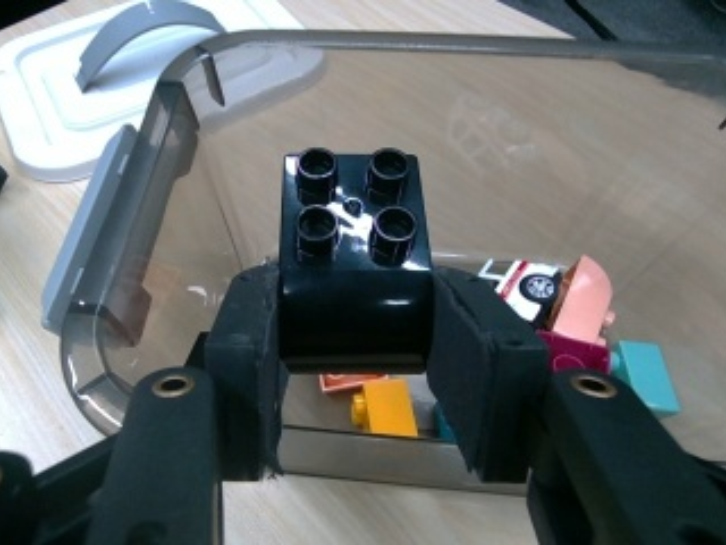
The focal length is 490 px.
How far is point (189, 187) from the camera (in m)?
0.198
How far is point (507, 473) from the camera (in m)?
0.077
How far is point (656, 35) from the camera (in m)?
1.438
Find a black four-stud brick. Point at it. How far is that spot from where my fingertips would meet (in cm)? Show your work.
Where the fingertips would meet: pixel (351, 301), depth ≈ 11.2 cm
Black four-stud brick: pixel (355, 266), depth ≈ 10.5 cm
Ahead = object depth - fingertip depth = 10.5 - 11.2 = -0.7 cm
Right of the fingertips ≈ 0.0 cm
Down from the fingertips ≈ -0.8 cm
Straight-line distance = sqrt(ahead^2 + right^2 + down^2) = sqrt((-0.7)^2 + 0.0^2 + (-0.8)^2) = 1.1 cm
